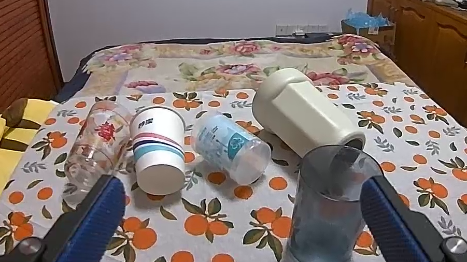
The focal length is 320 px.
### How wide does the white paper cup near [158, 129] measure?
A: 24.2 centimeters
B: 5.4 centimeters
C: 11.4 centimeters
B

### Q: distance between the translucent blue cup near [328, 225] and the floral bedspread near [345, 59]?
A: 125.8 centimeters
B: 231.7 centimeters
A

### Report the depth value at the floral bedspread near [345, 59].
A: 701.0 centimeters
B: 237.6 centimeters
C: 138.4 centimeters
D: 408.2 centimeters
C

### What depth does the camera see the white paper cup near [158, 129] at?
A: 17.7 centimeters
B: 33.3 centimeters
B

